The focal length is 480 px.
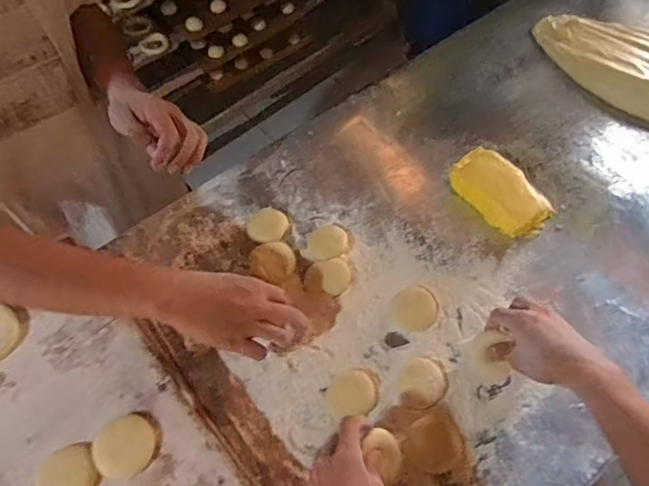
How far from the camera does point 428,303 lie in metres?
0.626

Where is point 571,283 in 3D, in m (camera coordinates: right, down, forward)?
(0.333, 0.055, 0.620)

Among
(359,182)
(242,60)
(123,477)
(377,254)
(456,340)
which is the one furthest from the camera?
(242,60)

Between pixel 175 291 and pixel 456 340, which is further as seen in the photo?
pixel 456 340

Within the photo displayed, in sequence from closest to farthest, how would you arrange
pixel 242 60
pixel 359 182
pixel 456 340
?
1. pixel 456 340
2. pixel 359 182
3. pixel 242 60

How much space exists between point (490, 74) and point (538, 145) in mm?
189

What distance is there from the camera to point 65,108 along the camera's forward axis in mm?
729

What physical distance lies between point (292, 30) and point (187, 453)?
1.665 m

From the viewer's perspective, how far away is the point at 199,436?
52.0 cm

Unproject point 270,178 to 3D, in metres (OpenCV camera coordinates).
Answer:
(-0.081, -0.098, 0.761)

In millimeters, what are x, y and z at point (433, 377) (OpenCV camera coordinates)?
(136, 166, 577)

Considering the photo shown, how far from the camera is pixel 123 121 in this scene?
65.4 centimetres

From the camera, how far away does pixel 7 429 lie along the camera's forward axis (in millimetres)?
551

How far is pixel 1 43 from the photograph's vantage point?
0.639m

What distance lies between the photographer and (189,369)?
24.61 inches

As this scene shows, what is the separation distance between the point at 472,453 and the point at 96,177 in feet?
2.238

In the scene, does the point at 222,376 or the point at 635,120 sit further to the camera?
the point at 635,120

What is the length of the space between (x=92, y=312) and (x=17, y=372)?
13.7 centimetres

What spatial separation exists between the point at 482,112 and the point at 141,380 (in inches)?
25.97

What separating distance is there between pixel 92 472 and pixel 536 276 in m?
0.577

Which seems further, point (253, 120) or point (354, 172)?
point (253, 120)

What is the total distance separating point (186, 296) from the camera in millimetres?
530

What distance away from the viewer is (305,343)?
613 mm
